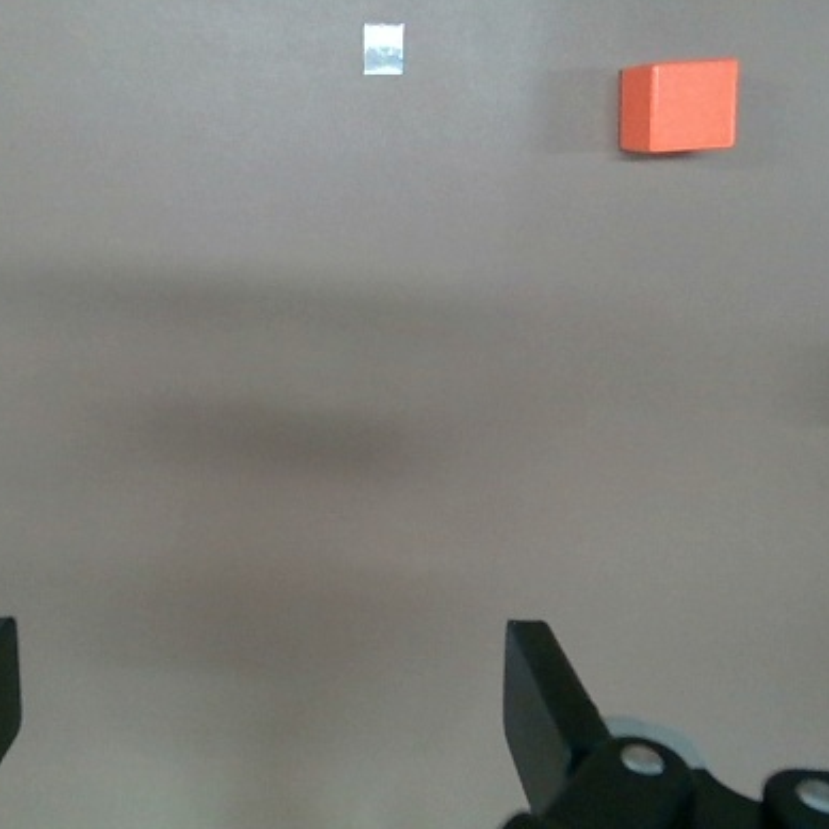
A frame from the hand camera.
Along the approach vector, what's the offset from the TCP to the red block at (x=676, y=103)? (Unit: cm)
Approximately 31 cm
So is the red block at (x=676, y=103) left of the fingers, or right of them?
Right
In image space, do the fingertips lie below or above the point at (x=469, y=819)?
Above
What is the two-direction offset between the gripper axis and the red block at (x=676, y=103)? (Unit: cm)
Right: 21 cm and up: 16 cm
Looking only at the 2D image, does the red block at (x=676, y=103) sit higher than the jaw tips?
Yes
